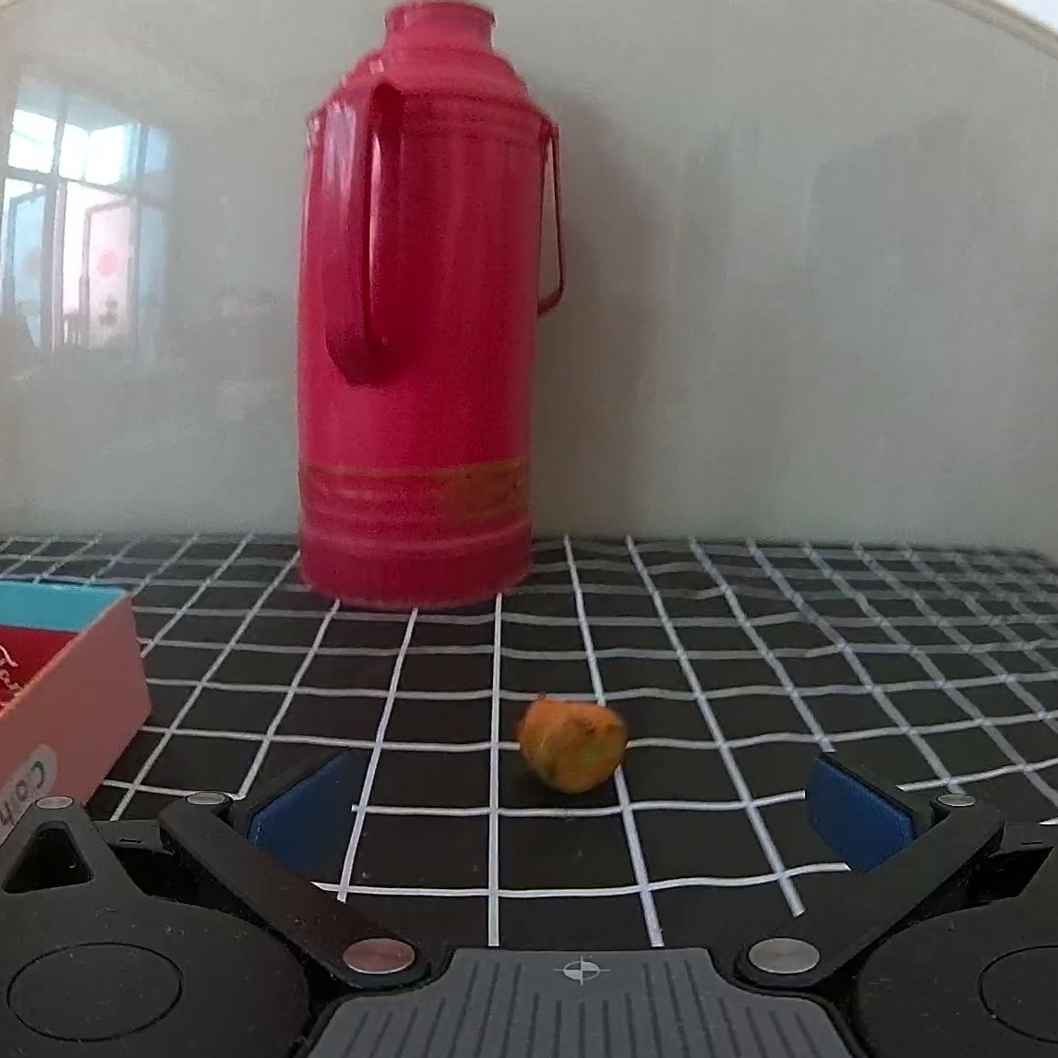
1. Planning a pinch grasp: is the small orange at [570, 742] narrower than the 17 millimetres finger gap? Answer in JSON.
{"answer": false}
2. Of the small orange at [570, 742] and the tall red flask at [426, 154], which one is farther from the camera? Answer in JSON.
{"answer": "tall red flask"}
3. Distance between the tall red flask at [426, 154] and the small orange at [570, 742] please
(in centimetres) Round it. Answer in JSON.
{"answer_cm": 28}
